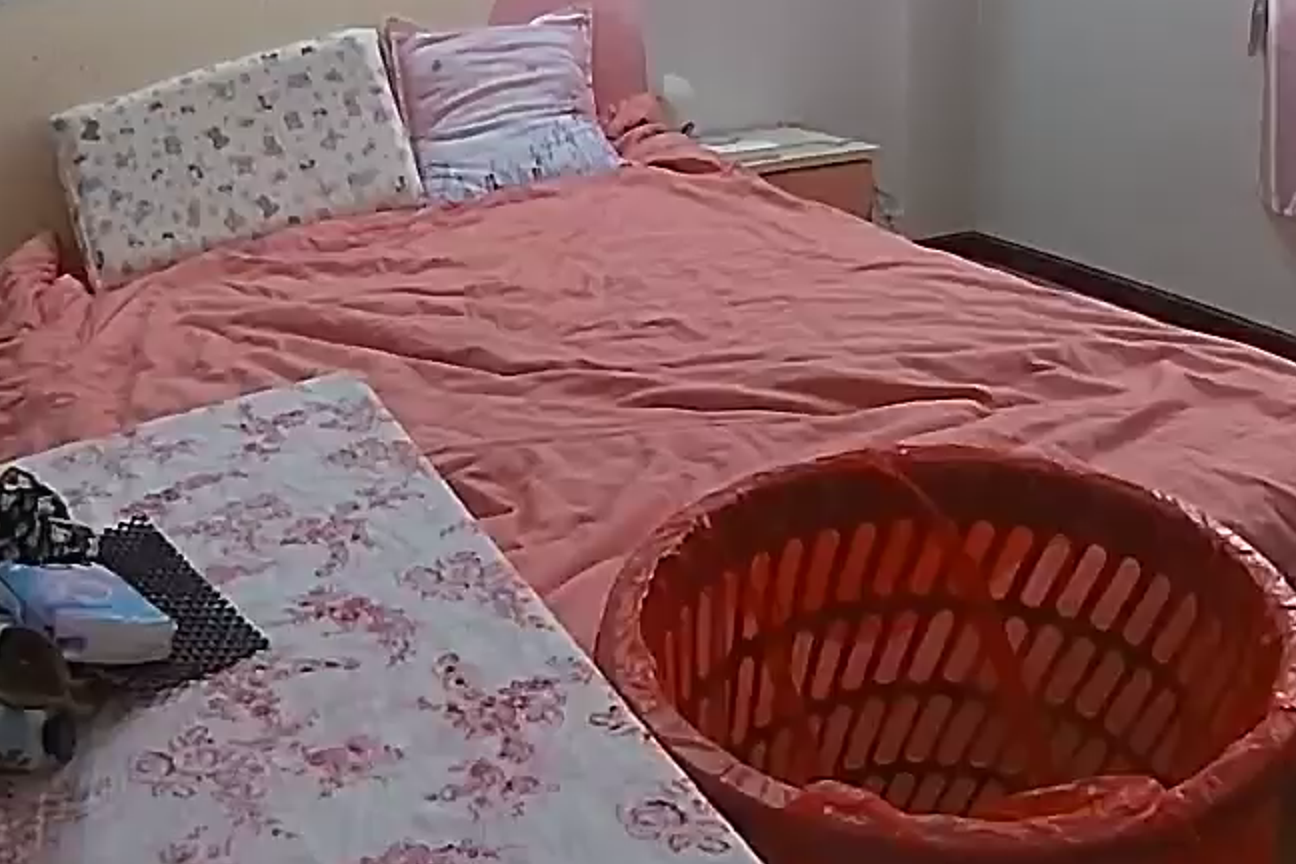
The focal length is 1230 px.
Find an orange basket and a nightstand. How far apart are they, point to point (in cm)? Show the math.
Orange basket: pixel (999, 705), depth ~ 62.7 cm
Nightstand: pixel (833, 163), depth ~ 270.9 cm
Difference in the image plane ~ 98.7 cm
Depth difference = 270.9 - 62.7 = 208.2 cm
Distance = sqrt(difference in the image plane**2 + depth difference**2) = sqrt(98.7**2 + 208.2**2) = 230.4 cm
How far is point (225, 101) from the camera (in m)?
2.013
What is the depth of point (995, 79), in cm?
325.3
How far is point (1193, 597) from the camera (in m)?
0.536
